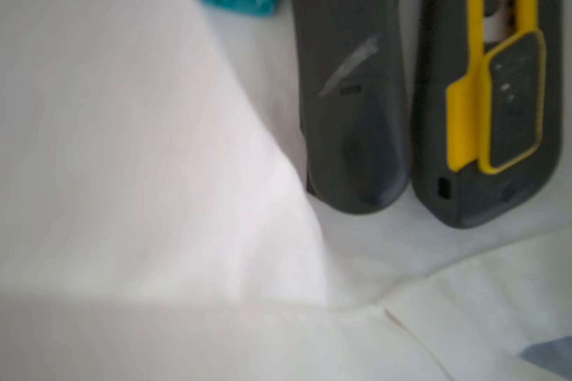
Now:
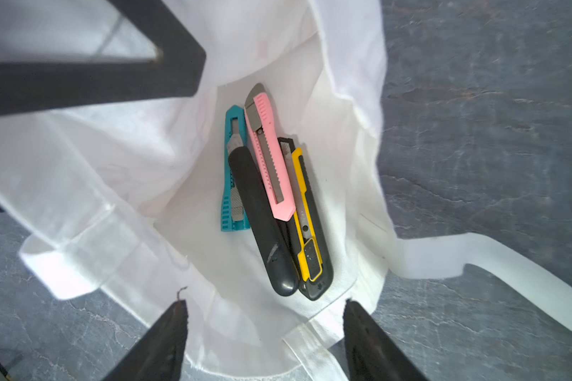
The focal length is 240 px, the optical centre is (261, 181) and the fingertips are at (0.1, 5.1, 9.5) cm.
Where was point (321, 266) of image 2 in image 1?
[541, 130]
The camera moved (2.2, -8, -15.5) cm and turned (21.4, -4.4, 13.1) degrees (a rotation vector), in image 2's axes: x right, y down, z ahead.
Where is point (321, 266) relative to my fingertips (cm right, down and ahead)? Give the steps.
Same point in image 1: (541, 130)
Lens distortion: small
With the camera's turn undone = (541, 130) rotated by (-21.4, 4.4, -13.1) degrees = (559, 153)
Disparity in x = 559 - 321 = 238 px
Pixels from centre = 559 - 261 = 298 px
Depth = (focal length * move right - pixels from centre * move ahead) / disparity = (240 * 2.2 - 298 * (-15.5)) / 238 = (528 - (-4619)) / 238 = 5147 / 238 = 21.6 cm
Right of the camera ~ 5.4 cm
Down from the camera ~ 7.2 cm
Offset = (right, down, depth) - fingertips = (5.4, 7.2, 21.6) - (0.1, 5.1, 9.5) = (5.3, 2.1, 12.1) cm
Between the fingers? no
